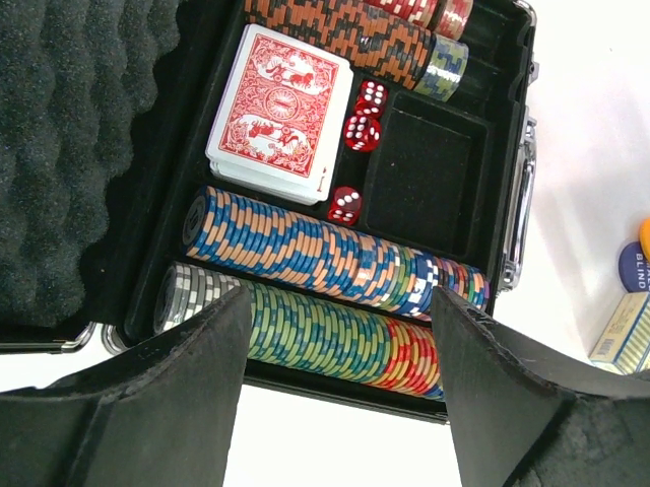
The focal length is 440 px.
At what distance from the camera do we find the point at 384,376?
9.27 inches

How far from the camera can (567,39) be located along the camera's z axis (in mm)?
359

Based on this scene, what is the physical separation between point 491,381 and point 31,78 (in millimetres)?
172

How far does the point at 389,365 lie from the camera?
234 millimetres

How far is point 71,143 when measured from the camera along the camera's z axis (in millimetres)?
185

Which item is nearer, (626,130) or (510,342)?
(510,342)

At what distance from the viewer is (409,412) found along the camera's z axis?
24.1 centimetres

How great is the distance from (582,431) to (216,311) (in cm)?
8.9

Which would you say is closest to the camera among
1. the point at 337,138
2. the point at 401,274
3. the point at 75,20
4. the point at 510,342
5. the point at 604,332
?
the point at 510,342

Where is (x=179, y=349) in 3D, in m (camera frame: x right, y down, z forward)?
(-0.030, 0.022, 0.092)

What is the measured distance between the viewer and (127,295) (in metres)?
0.217

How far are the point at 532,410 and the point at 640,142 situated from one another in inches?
15.51

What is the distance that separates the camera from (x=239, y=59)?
0.257 metres

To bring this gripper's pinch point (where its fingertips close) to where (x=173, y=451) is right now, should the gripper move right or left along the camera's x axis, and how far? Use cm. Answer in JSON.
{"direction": "left", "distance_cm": 3.4}

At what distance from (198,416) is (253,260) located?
136mm

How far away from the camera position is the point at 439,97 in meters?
0.286

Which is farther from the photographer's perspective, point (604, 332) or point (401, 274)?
point (604, 332)

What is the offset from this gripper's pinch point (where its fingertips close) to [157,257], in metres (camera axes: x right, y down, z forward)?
(-0.088, -0.012, 0.069)

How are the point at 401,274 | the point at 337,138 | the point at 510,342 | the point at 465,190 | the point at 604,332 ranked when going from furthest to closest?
the point at 604,332, the point at 465,190, the point at 337,138, the point at 401,274, the point at 510,342

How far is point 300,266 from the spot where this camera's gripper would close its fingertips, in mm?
85

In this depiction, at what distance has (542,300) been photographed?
1.024 feet

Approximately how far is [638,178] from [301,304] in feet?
1.032

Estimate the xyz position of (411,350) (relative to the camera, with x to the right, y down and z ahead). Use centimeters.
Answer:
(4.8, 5.9, 23.9)

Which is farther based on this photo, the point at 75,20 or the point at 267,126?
the point at 267,126

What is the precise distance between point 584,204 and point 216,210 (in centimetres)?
28.3

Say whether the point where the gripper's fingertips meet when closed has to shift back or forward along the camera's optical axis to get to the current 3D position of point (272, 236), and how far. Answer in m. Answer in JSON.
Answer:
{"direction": "forward", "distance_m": 0.080}

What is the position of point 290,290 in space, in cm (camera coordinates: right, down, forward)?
(-1.9, 2.6, 24.6)
